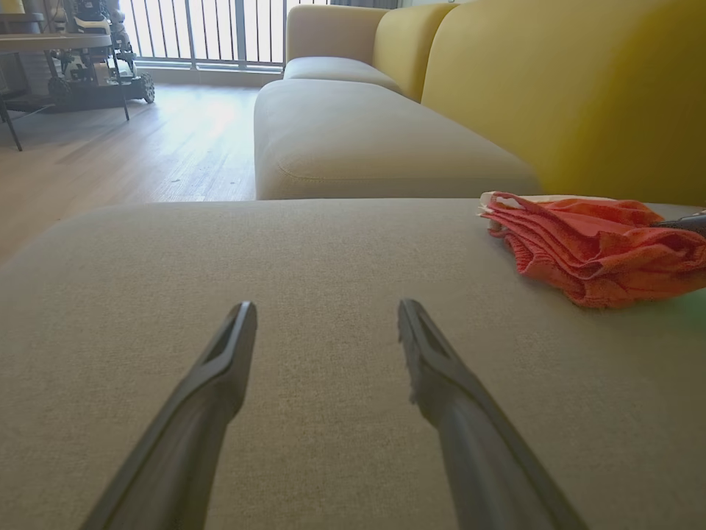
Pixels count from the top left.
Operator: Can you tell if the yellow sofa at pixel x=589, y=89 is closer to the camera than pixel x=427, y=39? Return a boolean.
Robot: True
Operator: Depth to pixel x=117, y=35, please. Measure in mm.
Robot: 2341mm.
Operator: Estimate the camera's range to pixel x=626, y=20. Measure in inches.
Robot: 25.8in.
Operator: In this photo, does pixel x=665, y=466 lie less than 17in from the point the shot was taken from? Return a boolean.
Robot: True
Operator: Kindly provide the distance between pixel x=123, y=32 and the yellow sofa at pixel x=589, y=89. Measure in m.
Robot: 2.919m.
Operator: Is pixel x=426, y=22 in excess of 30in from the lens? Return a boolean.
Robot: True
